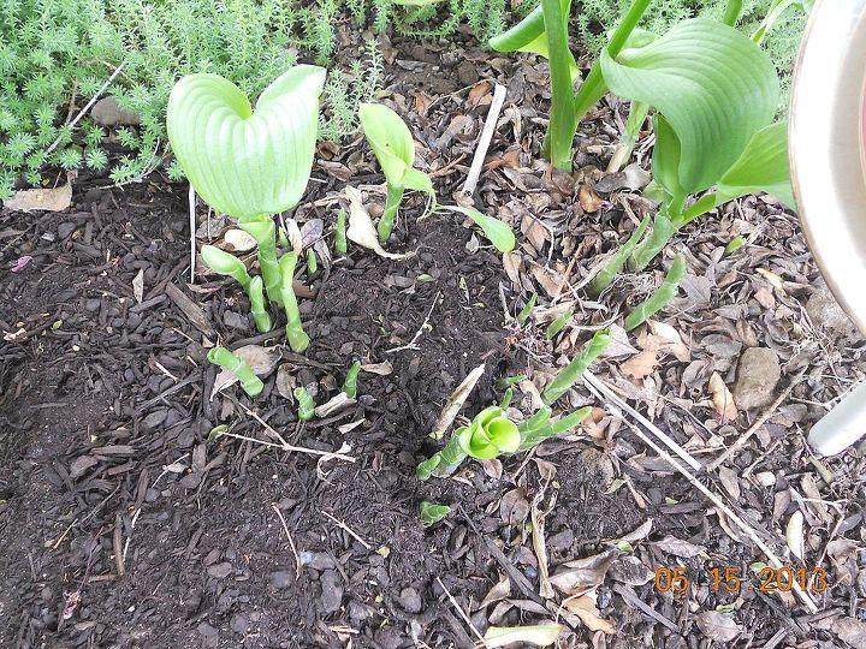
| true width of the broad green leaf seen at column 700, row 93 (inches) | 4.2 |
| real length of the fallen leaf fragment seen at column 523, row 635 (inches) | 2.4 |
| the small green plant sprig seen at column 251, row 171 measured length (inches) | 7.6 |
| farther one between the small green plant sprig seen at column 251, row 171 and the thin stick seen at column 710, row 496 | thin stick |
